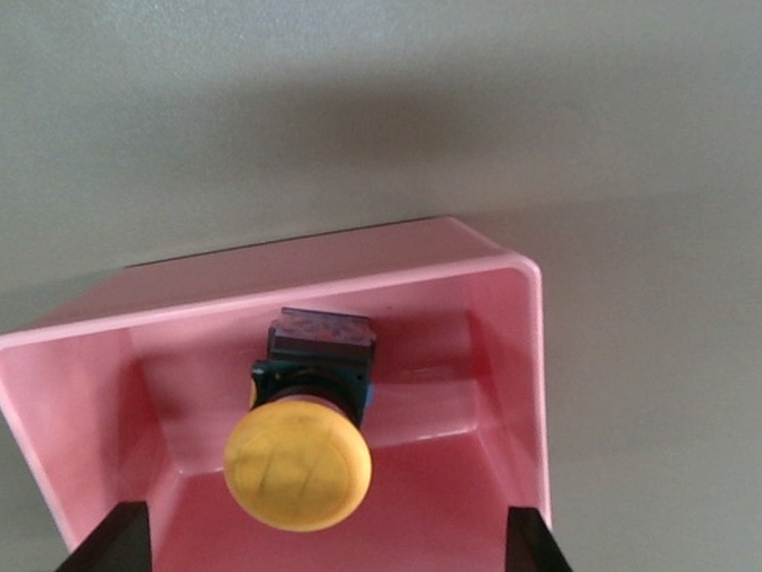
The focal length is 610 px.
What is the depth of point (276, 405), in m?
0.156
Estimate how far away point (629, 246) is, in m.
0.226
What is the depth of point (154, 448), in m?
0.232
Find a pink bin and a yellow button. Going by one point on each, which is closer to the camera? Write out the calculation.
Pink bin: at (121, 390), depth ≈ 21.4 cm
Yellow button: at (295, 453), depth ≈ 15.5 cm
Depths: 15.5 < 21.4
Closer: yellow button
